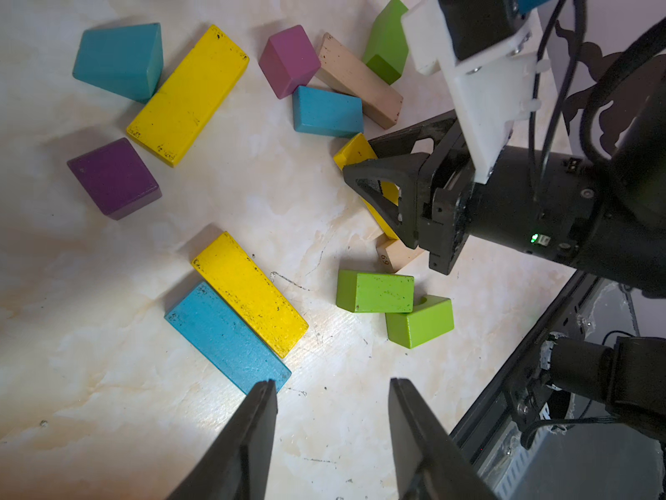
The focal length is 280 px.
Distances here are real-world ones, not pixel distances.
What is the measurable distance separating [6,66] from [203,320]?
0.17 m

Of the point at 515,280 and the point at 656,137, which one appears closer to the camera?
the point at 656,137

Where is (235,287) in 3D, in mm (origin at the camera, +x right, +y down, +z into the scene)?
(-66, 23, 189)

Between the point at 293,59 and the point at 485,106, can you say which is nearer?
the point at 485,106

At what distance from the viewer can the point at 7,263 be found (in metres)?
0.14

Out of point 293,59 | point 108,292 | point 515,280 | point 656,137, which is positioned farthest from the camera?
point 515,280

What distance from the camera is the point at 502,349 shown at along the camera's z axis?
362 millimetres

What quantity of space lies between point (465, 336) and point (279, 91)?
0.30 meters

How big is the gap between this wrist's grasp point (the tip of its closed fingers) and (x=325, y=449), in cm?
17.7

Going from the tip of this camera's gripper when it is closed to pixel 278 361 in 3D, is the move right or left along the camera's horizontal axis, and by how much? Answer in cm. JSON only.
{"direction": "left", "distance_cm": 3.8}

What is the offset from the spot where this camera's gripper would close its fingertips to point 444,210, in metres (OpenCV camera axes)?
(0.062, -0.068, 0.057)

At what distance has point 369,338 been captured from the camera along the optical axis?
26.0 cm

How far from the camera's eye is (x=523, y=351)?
1.253ft

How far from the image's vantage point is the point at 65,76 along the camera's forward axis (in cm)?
15.6

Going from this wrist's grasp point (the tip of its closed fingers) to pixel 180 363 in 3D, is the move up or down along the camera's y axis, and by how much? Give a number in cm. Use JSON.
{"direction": "down", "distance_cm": 2.2}

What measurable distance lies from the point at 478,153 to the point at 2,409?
0.28 meters

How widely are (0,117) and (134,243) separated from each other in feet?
0.28

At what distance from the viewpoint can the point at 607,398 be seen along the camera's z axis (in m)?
0.32

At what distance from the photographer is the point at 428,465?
0.213 ft

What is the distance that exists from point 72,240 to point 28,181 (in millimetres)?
35

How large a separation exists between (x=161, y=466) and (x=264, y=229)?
0.16 meters

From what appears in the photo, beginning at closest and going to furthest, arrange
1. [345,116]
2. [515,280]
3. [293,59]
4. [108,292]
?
[108,292], [293,59], [345,116], [515,280]

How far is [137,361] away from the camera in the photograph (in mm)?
173

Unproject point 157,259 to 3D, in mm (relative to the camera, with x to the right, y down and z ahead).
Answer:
(-113, 6, 179)

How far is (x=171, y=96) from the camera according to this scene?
0.552ft

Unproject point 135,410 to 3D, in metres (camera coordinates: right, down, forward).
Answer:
(-0.121, 0.091, 0.173)

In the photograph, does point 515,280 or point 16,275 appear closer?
point 16,275
